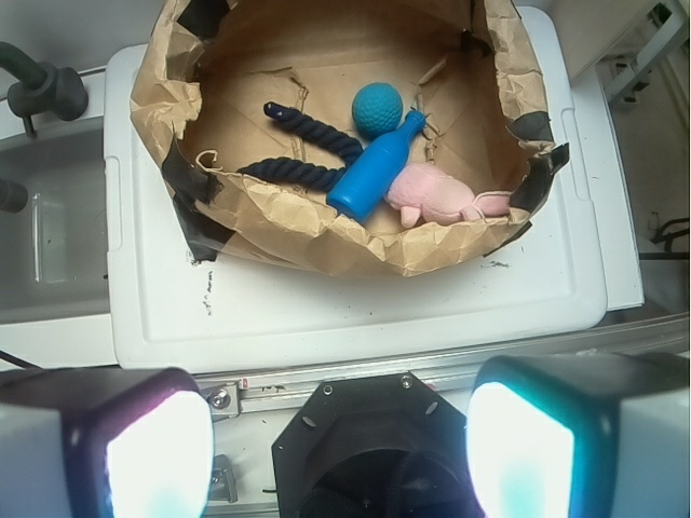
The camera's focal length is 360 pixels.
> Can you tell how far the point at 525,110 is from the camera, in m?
0.194 m
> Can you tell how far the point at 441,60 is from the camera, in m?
0.301 m
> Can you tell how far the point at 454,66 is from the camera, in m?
0.298 m
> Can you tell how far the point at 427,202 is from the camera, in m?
0.262 m
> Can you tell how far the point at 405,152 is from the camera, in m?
0.282 m
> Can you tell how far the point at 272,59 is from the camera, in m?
0.304 m
